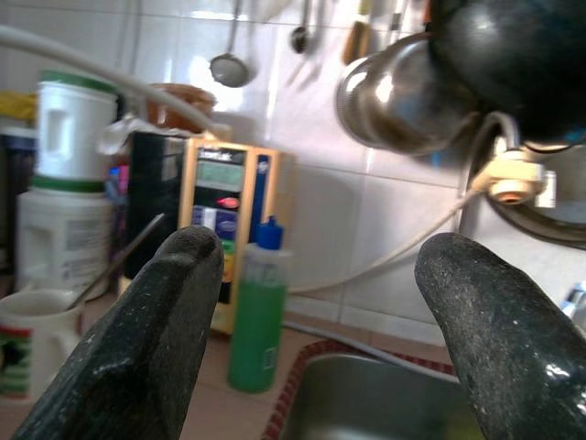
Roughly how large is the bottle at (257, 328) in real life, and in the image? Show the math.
Real size ≈ 21.2 cm
Endpoints: (248, 392), (273, 216)
Apparent size = √((273 − 248)² + (392 − 216)²) = 178 px
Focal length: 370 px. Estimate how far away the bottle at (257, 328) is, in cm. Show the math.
Distance = focal length × real size ÷ apparent size = 370 × 21.2 ÷ 178 = 44.1 cm
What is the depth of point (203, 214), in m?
0.51
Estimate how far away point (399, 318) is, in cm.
65.0
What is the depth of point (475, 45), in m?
0.42
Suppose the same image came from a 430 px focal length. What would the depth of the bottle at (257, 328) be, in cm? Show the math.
Distance = focal length × real size ÷ apparent size = 430 × 21.2 ÷ 178 = 51.2 cm
